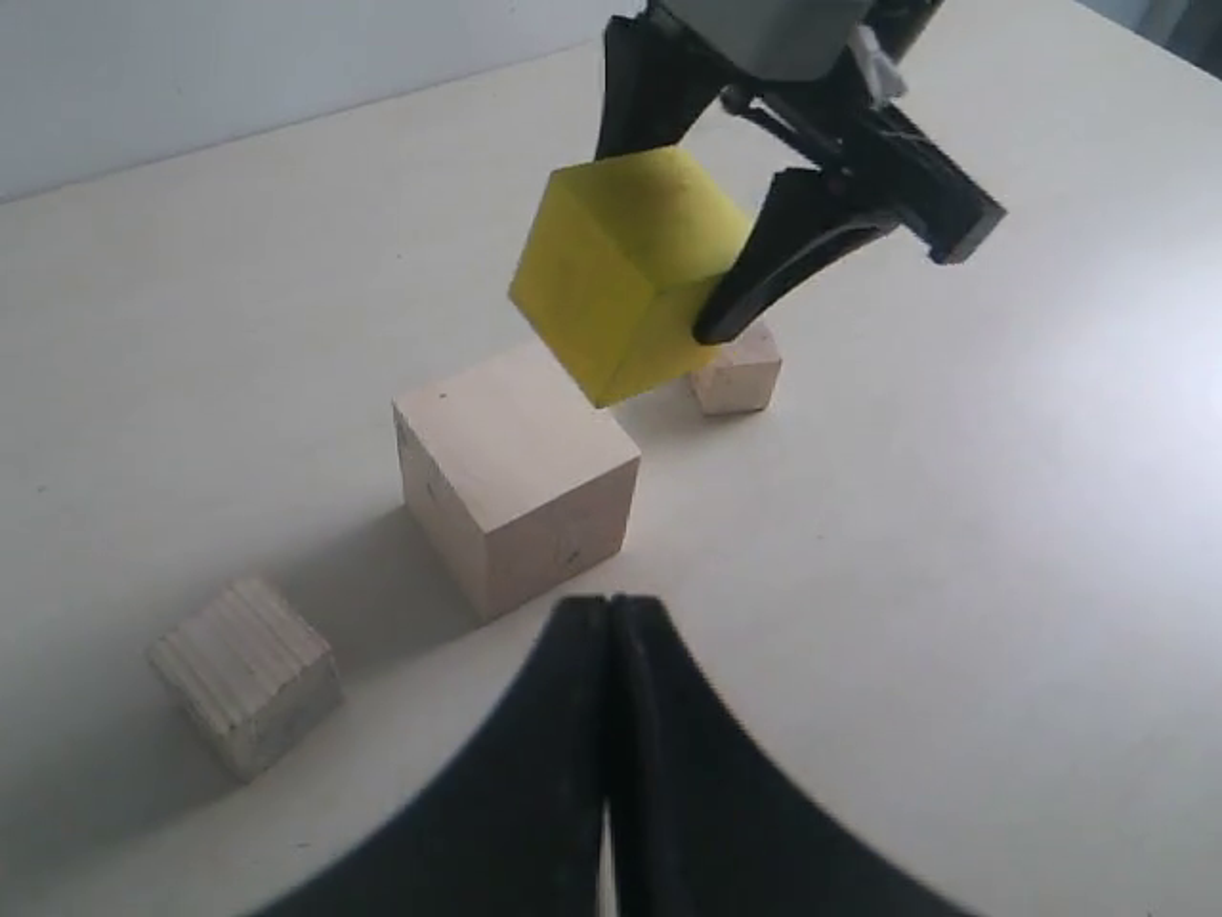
Sweeping across the picture rightward, which of the small pale wood cube seen at 252,677 or the yellow cube seen at 638,234 gets touched first? the small pale wood cube
Drawing a vertical line through the small pale wood cube seen at 252,677, how many of the yellow cube seen at 638,234 and the small pale wood cube seen at 252,677 lie strictly to its left in the picture: none or one? none
